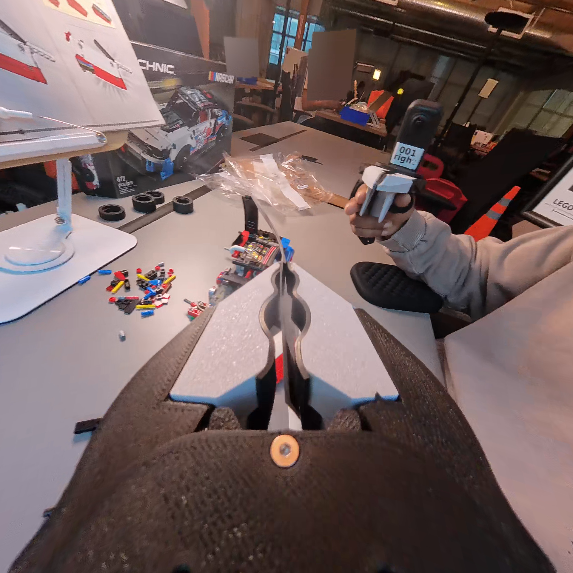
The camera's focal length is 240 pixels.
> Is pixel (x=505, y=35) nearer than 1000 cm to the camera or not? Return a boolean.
True
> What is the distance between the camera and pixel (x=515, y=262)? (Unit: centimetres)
Around 37.8 cm.
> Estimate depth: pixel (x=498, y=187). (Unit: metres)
Roughly 1.002 m.
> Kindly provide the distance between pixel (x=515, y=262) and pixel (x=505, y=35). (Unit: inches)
288.7 in or so.
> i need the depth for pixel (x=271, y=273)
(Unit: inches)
It's about 4.6 in away.
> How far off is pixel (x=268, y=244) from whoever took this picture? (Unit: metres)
0.400 m or so.
